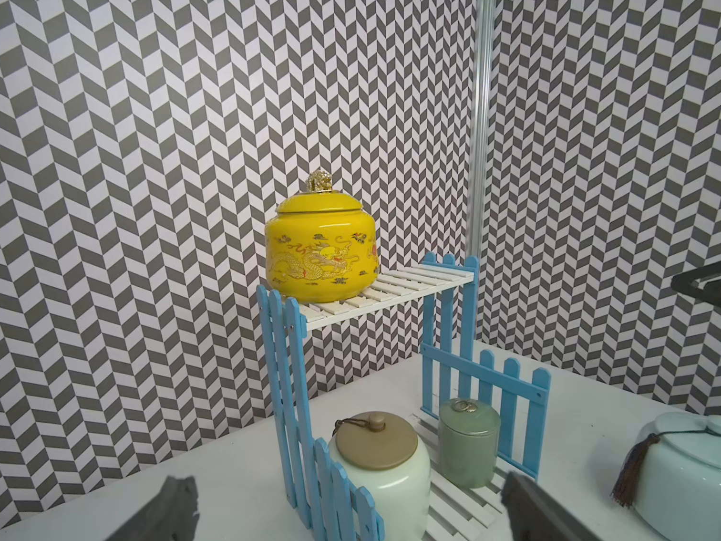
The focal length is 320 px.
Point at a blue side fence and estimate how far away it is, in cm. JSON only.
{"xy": [326, 499], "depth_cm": 33.4}
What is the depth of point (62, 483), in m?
0.496
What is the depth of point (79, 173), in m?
0.442
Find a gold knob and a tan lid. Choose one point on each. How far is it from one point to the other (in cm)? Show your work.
Gold knob: pixel (320, 185), depth ≈ 34.5 cm
Tan lid: pixel (377, 445), depth ≈ 37.5 cm
Difference across the image ≈ 28.3 cm
Depth difference = 37.5 − 34.5 = 3.0 cm
Distance = √(difference across the image² + depth difference²) = √(28.3² + 3.0²) = 28.5 cm
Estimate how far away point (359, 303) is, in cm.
35.4
